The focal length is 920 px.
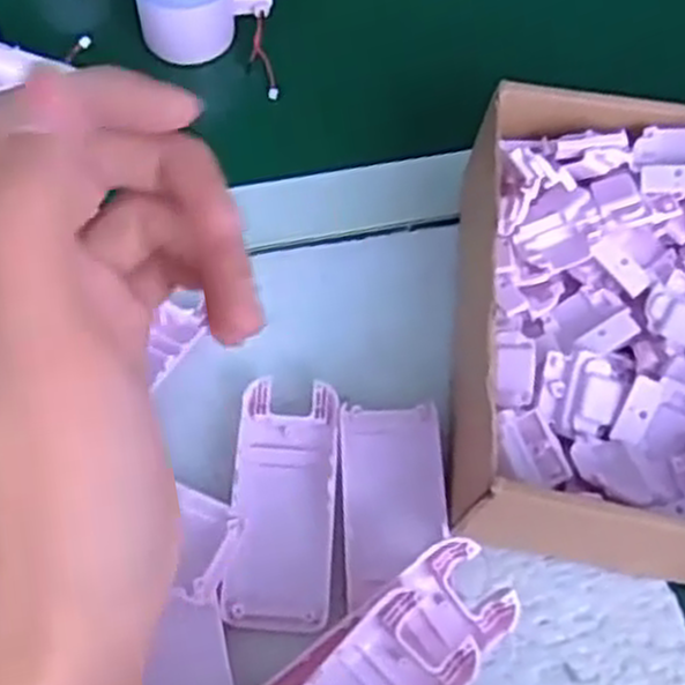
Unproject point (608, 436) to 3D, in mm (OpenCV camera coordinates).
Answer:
(114, 40, 407)

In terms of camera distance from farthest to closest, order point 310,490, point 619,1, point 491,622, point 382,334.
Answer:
point 619,1
point 382,334
point 310,490
point 491,622

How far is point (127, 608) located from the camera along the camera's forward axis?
0.678ft

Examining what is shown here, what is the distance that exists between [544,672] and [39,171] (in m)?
0.300

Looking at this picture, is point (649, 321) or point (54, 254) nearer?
point (54, 254)

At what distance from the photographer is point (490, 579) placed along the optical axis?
39.9 cm

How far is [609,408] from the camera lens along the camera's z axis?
1.334 ft

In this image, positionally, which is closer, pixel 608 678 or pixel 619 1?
pixel 608 678

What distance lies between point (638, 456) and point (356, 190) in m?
0.198

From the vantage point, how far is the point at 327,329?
453mm

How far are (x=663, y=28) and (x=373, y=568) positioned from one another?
554mm

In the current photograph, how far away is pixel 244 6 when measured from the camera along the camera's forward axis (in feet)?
1.716

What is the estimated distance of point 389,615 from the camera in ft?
1.153

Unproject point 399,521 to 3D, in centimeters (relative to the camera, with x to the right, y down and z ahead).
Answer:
(2.4, 7.5, 39.8)

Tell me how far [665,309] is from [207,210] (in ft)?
0.872

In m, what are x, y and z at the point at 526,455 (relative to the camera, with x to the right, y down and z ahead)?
(0.074, 0.046, 0.384)

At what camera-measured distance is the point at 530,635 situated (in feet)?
1.279

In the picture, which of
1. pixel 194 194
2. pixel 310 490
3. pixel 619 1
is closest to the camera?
pixel 194 194

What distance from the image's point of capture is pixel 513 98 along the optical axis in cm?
42.8

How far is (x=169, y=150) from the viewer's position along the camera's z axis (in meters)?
0.219

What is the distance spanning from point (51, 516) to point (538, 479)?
0.785 ft

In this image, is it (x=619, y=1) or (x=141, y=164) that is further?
(x=619, y=1)

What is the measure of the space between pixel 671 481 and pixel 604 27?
51.3cm
